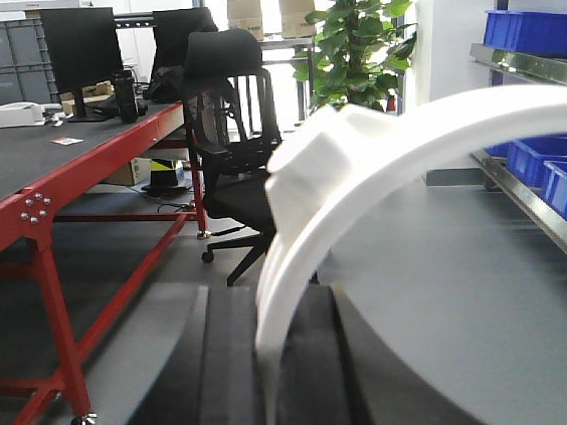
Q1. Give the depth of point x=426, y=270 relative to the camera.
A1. About 2.20 m

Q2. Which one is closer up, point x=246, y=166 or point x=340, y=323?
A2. Point x=340, y=323

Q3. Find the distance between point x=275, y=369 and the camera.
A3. About 0.09 m

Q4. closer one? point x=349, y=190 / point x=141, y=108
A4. Point x=349, y=190

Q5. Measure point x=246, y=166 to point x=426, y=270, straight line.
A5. About 0.94 m

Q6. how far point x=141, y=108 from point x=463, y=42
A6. About 1.78 m

